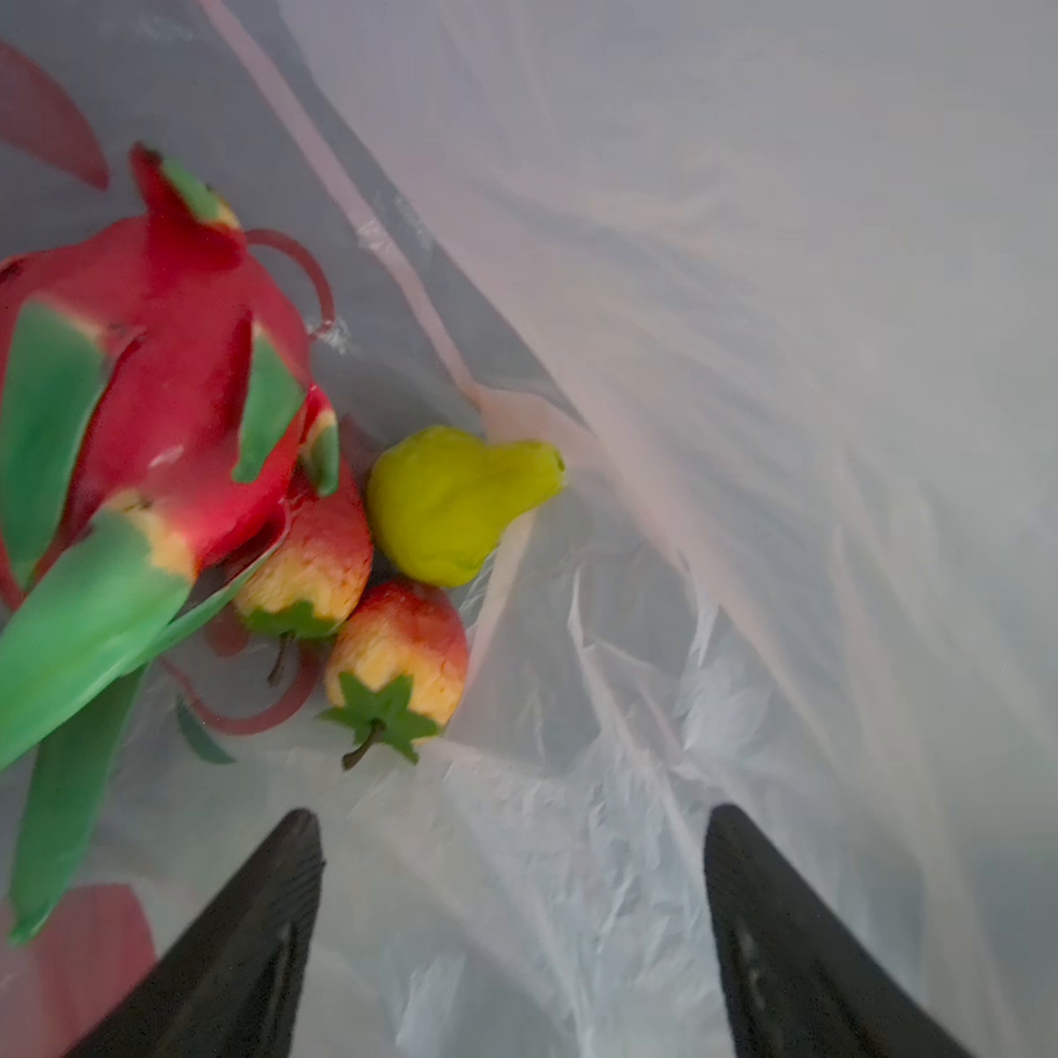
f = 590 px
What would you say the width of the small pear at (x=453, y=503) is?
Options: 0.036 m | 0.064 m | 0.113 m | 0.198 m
0.064 m

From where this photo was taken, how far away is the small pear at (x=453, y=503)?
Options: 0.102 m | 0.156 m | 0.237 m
0.237 m

